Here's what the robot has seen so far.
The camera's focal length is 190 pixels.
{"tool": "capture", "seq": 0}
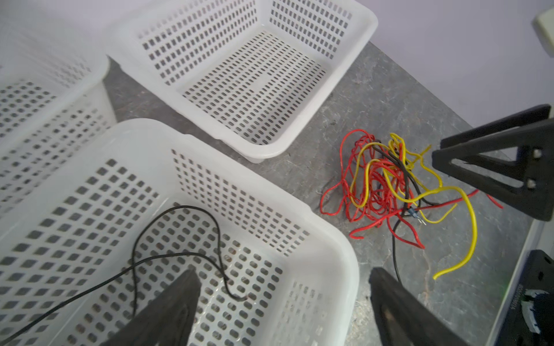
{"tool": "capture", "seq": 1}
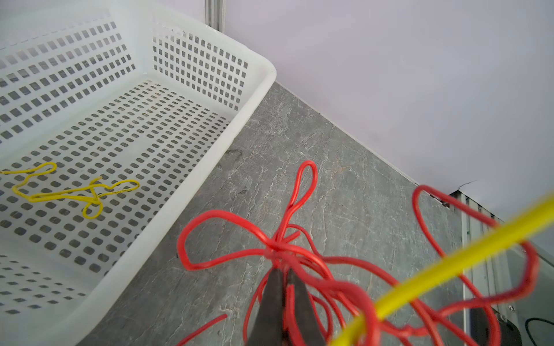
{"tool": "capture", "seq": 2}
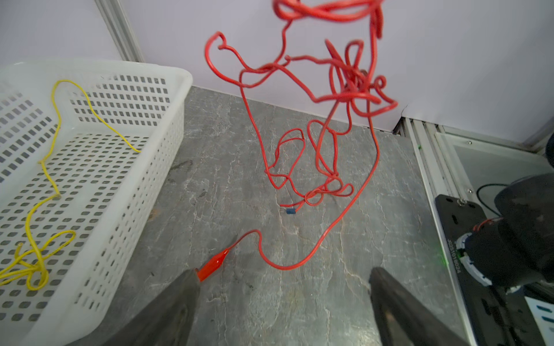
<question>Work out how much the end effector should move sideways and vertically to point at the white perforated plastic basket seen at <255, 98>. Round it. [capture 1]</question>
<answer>3 cm to the left and 5 cm up in the end effector's frame.</answer>
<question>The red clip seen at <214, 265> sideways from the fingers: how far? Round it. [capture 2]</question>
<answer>It comes to 8 cm to the left.</answer>
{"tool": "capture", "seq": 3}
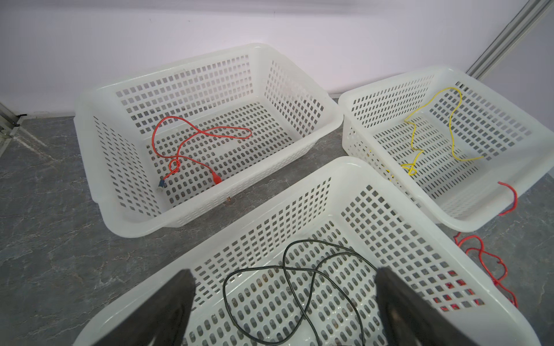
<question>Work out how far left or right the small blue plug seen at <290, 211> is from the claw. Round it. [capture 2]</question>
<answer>My estimate is 2 cm to the right.</answer>
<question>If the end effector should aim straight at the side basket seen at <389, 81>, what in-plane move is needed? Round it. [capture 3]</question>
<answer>22 cm to the right and 6 cm up.</answer>
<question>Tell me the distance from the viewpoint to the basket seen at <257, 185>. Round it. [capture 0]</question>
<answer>Around 18 cm.</answer>
